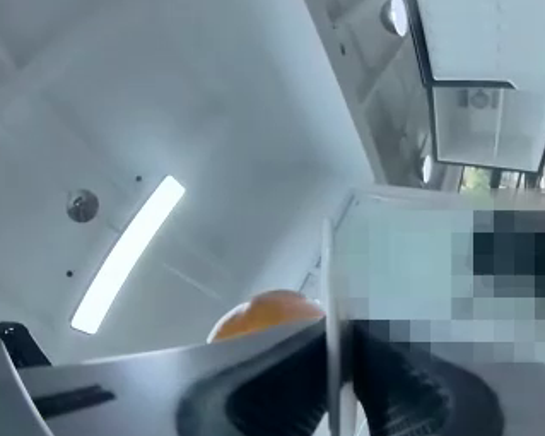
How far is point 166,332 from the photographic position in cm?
273.4

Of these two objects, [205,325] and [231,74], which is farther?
[205,325]

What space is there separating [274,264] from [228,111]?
5.781 ft

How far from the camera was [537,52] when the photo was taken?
32.8 centimetres

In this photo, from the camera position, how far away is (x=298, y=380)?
8.3 cm

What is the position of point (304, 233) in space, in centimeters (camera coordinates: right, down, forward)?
(32.9, 16.3, 268.2)

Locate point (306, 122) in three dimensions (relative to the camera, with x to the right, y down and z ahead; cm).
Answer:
(30.2, -92.3, 238.3)

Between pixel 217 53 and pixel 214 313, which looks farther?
pixel 214 313

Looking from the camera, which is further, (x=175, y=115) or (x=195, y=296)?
(x=195, y=296)

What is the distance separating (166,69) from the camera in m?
2.337

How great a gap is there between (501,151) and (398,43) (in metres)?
4.893

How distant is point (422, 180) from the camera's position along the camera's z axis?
4577 millimetres

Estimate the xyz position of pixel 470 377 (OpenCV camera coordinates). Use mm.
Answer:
(48, 44, 50)

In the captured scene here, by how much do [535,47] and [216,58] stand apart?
2.611 meters

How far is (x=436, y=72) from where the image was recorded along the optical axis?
56.8 centimetres

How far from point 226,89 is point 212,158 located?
2.491 ft

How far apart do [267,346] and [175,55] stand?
2.961m

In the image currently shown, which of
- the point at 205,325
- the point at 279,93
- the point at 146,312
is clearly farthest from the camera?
the point at 205,325

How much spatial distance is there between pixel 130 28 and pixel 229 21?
0.978m

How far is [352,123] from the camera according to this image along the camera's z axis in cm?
201.9

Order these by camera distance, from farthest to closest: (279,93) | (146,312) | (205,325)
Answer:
(205,325) → (146,312) → (279,93)

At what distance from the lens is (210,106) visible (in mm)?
2745

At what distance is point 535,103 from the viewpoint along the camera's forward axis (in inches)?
22.63
